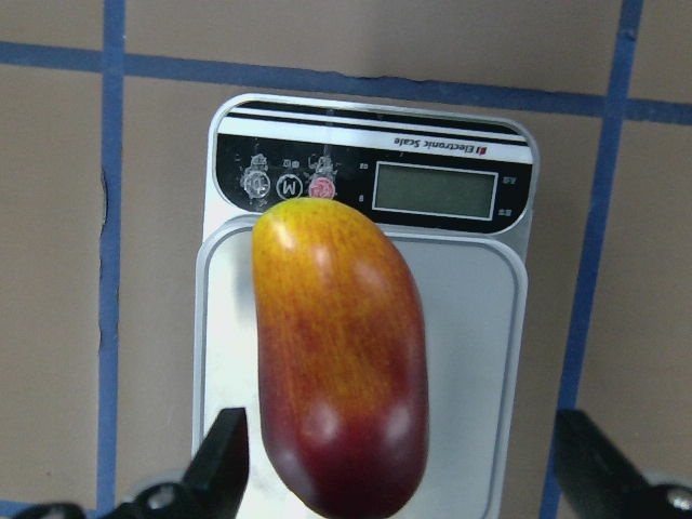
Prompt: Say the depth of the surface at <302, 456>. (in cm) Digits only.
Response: 15.1

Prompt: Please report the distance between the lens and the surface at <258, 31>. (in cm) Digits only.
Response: 23.4

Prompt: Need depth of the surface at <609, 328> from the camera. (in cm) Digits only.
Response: 26.4

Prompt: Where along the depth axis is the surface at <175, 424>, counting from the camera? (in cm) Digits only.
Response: 26.9

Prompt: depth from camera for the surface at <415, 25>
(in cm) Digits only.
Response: 23.5

